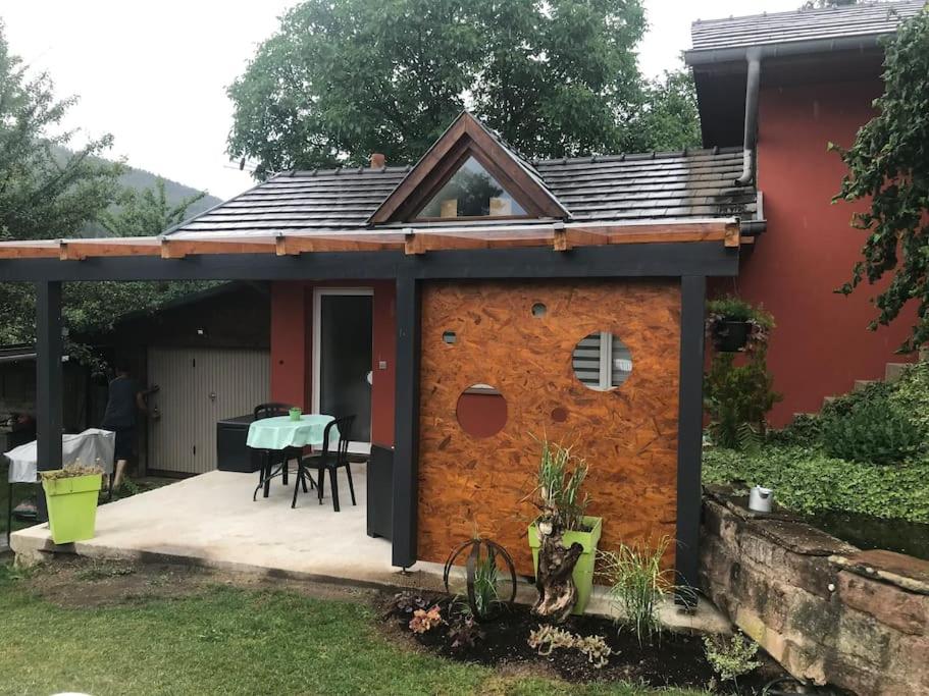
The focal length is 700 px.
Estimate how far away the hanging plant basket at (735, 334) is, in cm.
562.5
